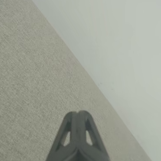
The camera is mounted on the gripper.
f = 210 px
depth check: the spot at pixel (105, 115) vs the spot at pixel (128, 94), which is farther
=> Looking at the spot at pixel (105, 115) and the spot at pixel (128, 94), the one further back is the spot at pixel (128, 94).
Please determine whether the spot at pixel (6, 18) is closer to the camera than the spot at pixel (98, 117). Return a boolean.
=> true
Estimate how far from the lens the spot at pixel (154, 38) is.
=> Relative to the camera, the spot at pixel (154, 38) sits at a depth of 62.1 cm.
